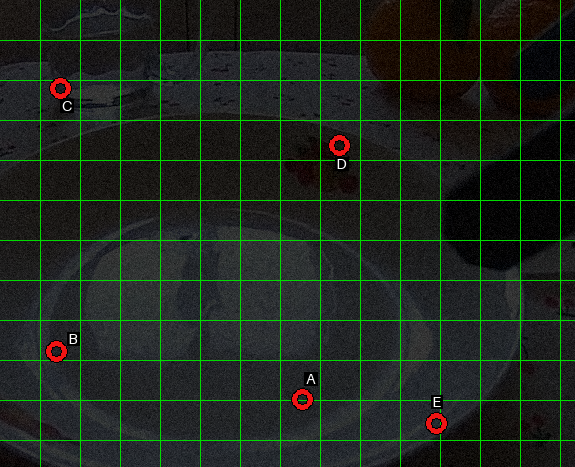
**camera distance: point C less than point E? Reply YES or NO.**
NO

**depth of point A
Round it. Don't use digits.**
seven inches

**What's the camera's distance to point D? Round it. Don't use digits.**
ten inches

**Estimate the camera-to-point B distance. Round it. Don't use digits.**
seven inches

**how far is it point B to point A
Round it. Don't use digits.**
three inches

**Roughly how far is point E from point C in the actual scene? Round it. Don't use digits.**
twelve inches

